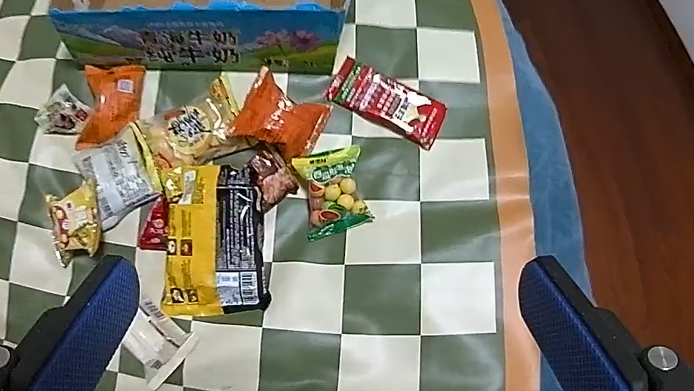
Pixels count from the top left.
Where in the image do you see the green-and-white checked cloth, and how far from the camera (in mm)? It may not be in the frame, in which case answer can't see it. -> 391,292, 449 millimeters
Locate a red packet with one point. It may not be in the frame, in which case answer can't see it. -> 386,103
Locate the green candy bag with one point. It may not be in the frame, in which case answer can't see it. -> 335,192
